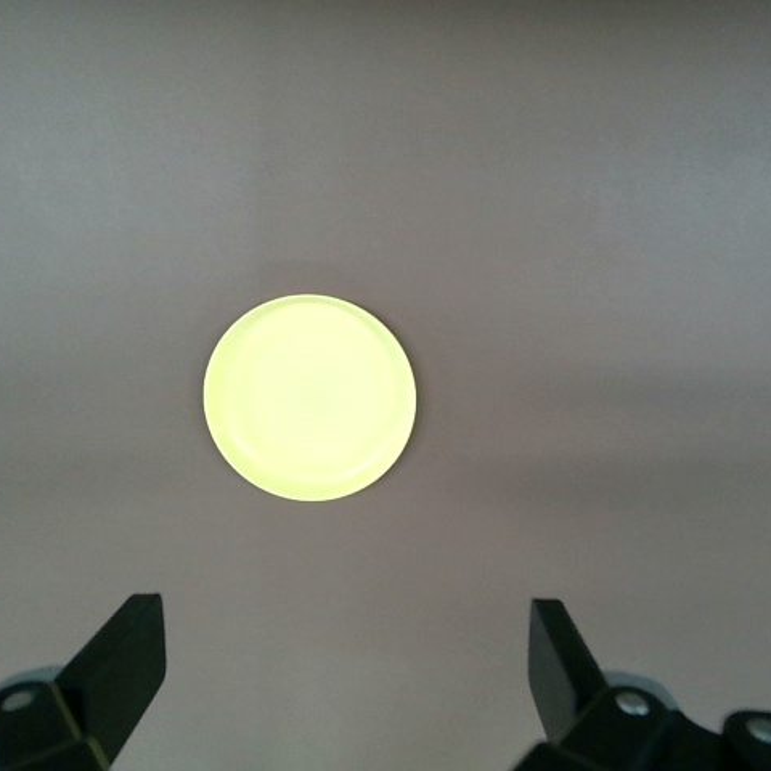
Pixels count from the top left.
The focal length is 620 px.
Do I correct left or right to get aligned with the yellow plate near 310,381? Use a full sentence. With respect to the fingers, the yellow plate near 310,381 is located on the left.
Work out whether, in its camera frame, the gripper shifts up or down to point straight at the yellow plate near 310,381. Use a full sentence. Pointing the TCP at the yellow plate near 310,381 means moving it in the image up.
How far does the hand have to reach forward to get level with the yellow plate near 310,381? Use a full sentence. Along where the gripper points, the separation between its tips and the yellow plate near 310,381 is 15.6 inches.
